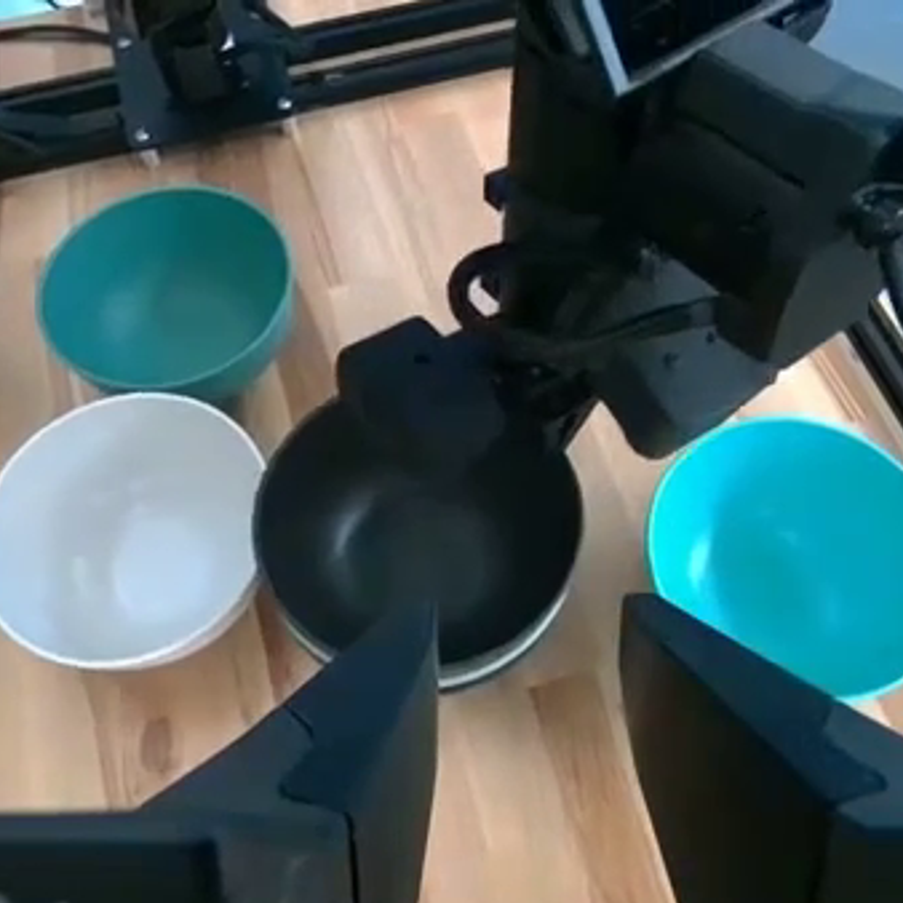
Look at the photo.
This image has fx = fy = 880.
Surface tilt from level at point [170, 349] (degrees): 7°
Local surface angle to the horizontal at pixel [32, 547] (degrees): 61°
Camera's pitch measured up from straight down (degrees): 28°
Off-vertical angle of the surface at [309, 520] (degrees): 37°
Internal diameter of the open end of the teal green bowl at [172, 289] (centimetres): 14.2 cm
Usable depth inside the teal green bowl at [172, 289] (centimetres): 6.3 cm
